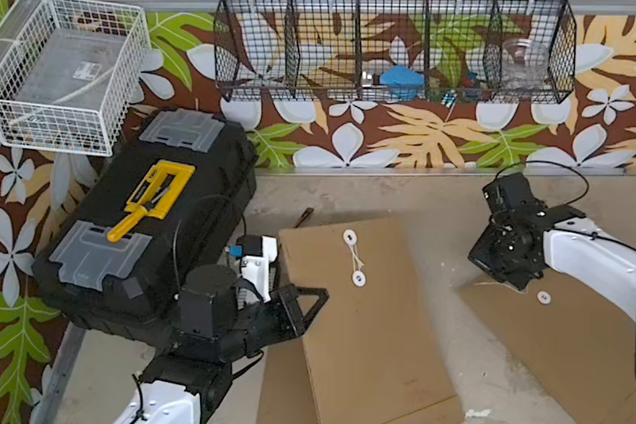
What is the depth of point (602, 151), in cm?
123.0
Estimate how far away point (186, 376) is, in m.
0.614
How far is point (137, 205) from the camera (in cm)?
92.9
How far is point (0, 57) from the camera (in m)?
0.803
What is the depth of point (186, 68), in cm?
107.4
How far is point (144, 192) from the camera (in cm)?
95.3
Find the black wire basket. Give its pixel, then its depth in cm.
(325, 55), 101.0 cm
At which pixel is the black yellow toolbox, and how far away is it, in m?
(109, 267), 0.857 m
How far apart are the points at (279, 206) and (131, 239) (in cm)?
35.2
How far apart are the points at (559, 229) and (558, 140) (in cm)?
55.6
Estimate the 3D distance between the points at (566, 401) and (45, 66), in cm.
96.1
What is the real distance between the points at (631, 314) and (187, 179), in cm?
71.4
